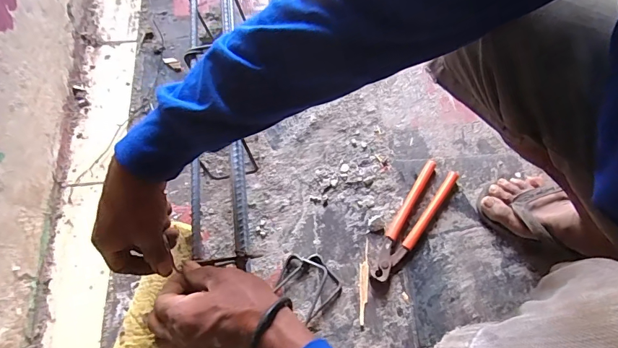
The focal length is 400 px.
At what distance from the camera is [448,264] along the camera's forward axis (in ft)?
2.068

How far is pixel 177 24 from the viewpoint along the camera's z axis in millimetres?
841

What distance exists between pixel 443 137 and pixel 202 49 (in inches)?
17.50

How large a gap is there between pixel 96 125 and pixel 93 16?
273 mm

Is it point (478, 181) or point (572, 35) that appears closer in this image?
point (572, 35)

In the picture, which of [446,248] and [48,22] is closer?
[446,248]

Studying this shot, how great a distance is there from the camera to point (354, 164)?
2.278 feet

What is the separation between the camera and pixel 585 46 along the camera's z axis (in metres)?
0.331

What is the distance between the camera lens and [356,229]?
0.655 metres

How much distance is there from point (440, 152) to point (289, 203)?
0.282 m

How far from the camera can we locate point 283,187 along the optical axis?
27.00 inches

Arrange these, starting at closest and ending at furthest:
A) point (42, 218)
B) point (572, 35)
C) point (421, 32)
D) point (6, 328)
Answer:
point (421, 32), point (572, 35), point (6, 328), point (42, 218)

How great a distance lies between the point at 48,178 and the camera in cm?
66.9

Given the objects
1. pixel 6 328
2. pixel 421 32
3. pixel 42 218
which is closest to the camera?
pixel 421 32

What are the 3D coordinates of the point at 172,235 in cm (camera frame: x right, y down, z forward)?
(-14.1, 6.3, 41.7)

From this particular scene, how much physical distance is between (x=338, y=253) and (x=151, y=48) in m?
0.553

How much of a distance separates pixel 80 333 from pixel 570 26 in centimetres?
71.8

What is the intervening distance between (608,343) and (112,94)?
82.6 centimetres

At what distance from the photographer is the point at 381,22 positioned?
0.971ft

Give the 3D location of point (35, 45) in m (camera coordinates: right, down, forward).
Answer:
(-0.449, -0.212, 0.668)

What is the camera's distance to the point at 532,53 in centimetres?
34.0

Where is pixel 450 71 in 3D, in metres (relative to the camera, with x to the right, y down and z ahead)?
(0.148, -0.107, 0.416)

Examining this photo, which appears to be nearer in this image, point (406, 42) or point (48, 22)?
point (406, 42)
